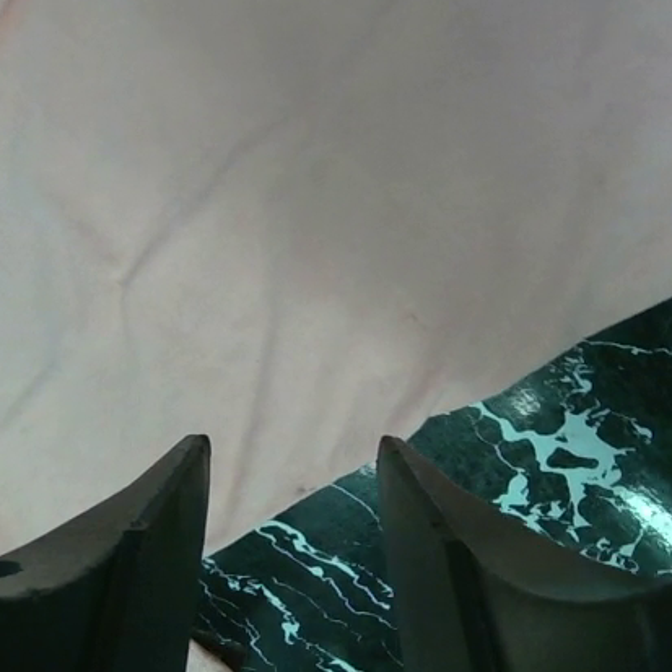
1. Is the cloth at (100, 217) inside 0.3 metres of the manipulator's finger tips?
yes
